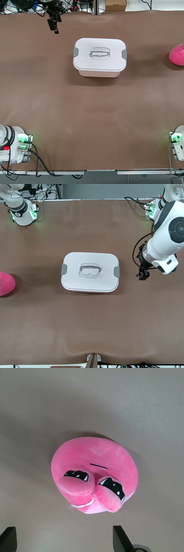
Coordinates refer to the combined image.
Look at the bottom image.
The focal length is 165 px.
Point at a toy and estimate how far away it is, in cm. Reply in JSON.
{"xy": [95, 475], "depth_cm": 28.8}
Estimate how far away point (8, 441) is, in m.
0.446
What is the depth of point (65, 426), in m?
0.403
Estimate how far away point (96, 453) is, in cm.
31.1
